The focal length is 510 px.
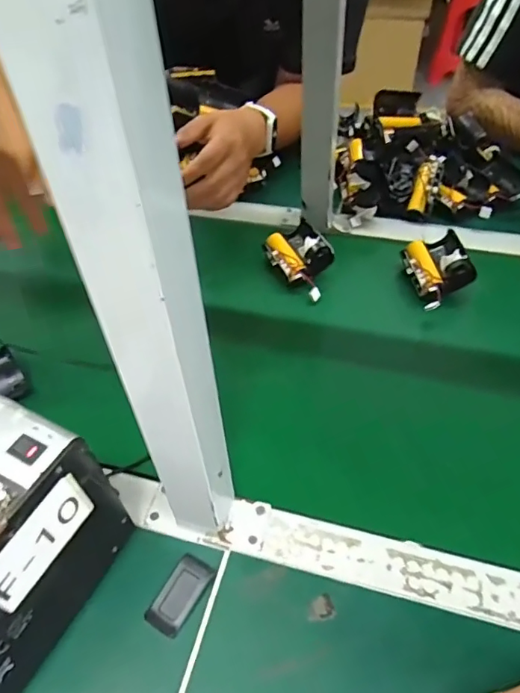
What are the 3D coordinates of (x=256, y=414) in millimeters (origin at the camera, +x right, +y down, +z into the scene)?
(-3, 71, 525)

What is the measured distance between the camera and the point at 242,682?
1.128 ft

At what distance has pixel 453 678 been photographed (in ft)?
1.122

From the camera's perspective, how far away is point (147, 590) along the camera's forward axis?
381 millimetres

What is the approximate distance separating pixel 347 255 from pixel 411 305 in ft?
0.356

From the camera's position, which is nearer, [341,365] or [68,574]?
[68,574]

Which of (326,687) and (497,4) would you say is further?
(497,4)

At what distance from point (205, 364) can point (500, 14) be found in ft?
2.497

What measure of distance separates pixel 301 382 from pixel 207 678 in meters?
0.272

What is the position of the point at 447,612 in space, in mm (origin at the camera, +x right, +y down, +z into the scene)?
(136, 193, 368)

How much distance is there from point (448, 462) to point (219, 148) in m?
0.425

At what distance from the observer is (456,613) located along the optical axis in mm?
366

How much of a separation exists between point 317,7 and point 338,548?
1.672 feet

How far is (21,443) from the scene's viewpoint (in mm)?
303

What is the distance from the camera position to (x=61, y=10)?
0.472 feet

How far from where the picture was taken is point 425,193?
2.203 ft

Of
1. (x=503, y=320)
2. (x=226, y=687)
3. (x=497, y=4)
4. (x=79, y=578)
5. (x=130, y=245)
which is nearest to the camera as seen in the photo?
(x=130, y=245)

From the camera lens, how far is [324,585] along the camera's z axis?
0.382 m

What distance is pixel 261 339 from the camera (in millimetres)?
560

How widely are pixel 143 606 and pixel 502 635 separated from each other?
0.257 meters

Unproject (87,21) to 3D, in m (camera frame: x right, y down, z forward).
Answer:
(-0.049, -0.092, 0.144)

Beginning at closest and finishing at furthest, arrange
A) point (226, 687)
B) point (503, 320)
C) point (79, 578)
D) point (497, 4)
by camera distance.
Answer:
point (226, 687) → point (79, 578) → point (503, 320) → point (497, 4)
